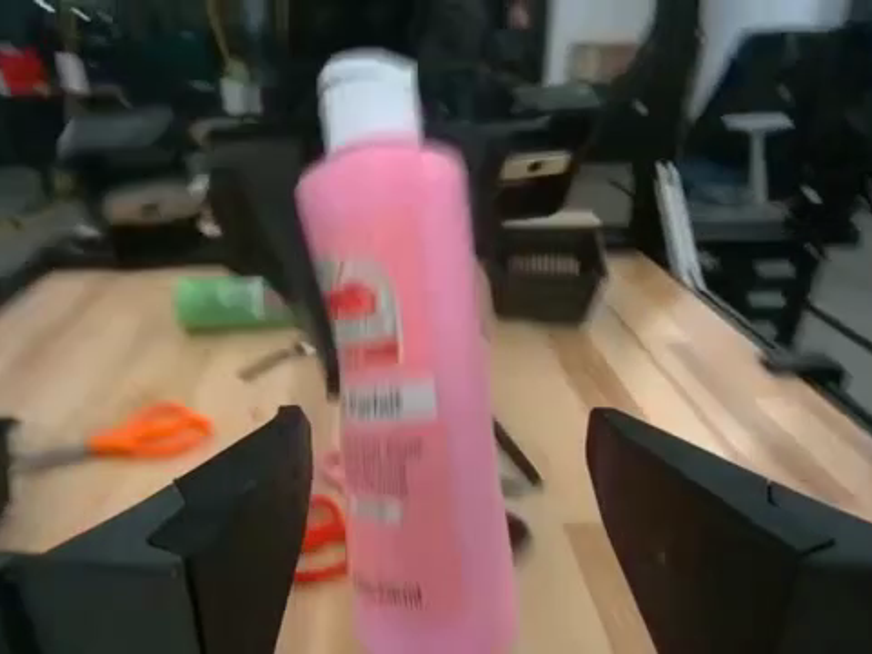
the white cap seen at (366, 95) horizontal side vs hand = left
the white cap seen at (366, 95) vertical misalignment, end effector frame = 61 millimetres up
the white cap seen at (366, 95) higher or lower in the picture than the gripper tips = higher
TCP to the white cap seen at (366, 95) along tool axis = 71 millimetres
